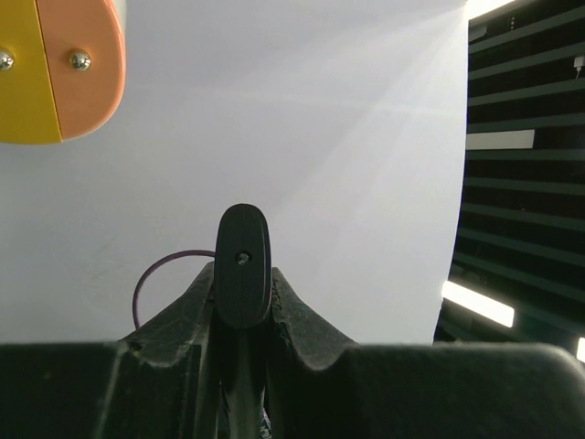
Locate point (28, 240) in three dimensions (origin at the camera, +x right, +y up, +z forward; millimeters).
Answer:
(-473, -39, 659)

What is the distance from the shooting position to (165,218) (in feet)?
2.40

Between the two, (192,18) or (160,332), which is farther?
(192,18)

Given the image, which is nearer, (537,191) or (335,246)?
(335,246)

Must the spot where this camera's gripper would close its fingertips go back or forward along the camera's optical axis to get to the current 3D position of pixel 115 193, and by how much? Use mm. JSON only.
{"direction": "forward", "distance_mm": 549}

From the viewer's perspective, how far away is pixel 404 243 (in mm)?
886

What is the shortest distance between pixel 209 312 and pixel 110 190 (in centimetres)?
68.1

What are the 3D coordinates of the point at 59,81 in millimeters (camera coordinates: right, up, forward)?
(-255, 152, 408)

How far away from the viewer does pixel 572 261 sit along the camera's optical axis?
200.3 centimetres

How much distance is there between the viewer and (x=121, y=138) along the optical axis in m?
0.69

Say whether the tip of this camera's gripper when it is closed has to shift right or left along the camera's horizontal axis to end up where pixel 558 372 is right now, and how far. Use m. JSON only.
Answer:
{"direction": "right", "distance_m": 0.042}

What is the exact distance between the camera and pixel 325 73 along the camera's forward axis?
79.1 centimetres

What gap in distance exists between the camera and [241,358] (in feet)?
0.32

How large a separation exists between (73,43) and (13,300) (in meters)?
0.51

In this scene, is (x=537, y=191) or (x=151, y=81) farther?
(x=537, y=191)

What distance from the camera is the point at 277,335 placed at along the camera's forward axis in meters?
0.08

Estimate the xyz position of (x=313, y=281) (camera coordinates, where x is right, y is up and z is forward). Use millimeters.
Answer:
(41, -129, 837)

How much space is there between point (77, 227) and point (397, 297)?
0.68 metres

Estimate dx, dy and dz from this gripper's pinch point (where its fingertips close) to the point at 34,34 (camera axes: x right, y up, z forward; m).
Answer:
(-0.240, 0.205, 0.220)

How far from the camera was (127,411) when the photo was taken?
30mm

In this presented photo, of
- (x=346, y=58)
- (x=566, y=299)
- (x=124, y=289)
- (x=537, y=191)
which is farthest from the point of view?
(x=537, y=191)

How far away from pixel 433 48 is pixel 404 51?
0.07 m

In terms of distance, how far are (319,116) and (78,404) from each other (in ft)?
2.62

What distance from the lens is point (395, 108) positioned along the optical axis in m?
0.84

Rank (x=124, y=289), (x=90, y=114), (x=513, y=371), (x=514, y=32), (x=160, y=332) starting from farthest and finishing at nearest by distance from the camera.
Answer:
(x=514, y=32)
(x=124, y=289)
(x=90, y=114)
(x=160, y=332)
(x=513, y=371)

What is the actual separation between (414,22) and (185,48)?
1.560 ft

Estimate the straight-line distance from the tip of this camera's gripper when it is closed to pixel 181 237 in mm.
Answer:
629
